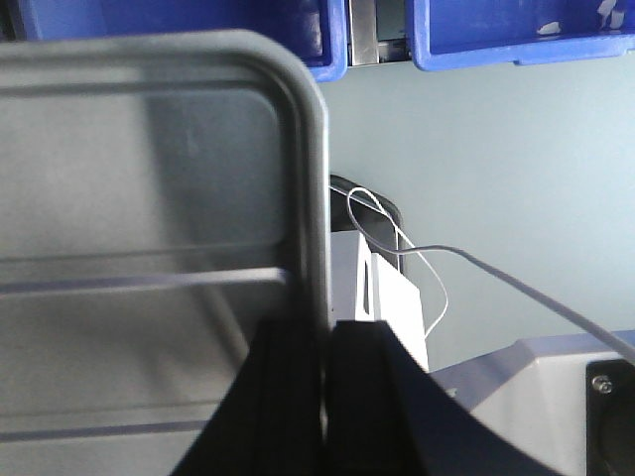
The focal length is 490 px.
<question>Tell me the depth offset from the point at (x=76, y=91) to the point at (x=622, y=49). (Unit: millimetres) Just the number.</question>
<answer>391</answer>
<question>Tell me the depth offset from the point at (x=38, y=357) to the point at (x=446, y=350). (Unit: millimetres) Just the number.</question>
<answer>1213</answer>
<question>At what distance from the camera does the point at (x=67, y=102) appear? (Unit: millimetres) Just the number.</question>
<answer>112</answer>
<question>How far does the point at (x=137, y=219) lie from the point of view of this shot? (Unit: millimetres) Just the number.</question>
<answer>125</answer>
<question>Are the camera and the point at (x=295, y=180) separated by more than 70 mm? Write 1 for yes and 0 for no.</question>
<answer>1</answer>
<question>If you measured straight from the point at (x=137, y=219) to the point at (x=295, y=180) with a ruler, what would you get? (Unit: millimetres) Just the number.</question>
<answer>41</answer>
